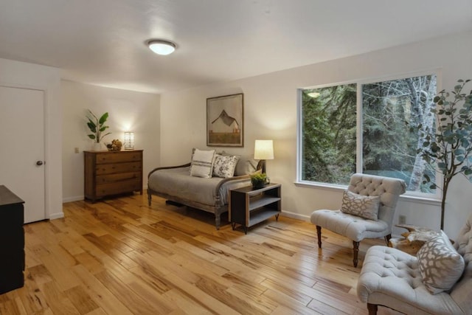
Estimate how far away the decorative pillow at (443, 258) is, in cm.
145.5
